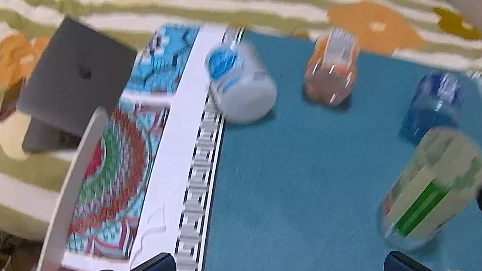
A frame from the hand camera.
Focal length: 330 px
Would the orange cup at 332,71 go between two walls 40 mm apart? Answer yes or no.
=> No
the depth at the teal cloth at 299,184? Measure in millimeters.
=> Approximately 312 mm
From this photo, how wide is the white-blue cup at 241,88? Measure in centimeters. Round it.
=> Approximately 6 cm
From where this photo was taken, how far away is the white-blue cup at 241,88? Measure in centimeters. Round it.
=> Approximately 30 cm
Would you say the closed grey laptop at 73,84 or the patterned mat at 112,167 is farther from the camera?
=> The closed grey laptop
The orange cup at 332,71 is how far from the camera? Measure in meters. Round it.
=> Approximately 0.33 m
